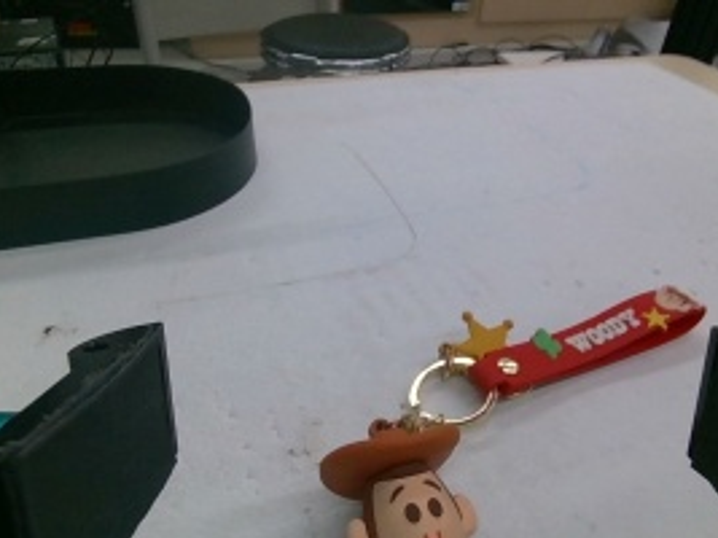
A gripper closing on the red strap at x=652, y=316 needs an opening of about 0.7 inches.
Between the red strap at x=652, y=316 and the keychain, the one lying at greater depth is the red strap.
